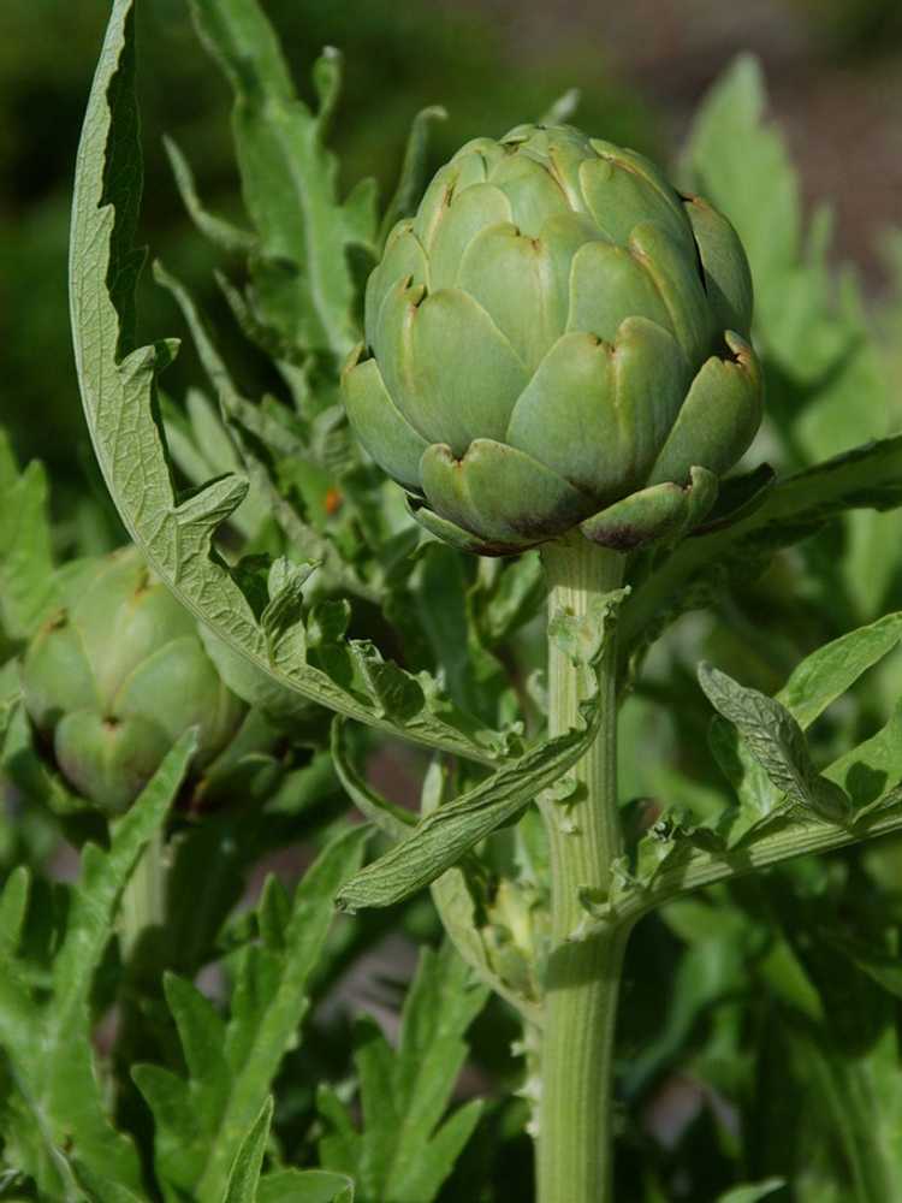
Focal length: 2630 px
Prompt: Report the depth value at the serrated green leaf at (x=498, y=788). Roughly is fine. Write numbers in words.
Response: Fifty-four centimetres

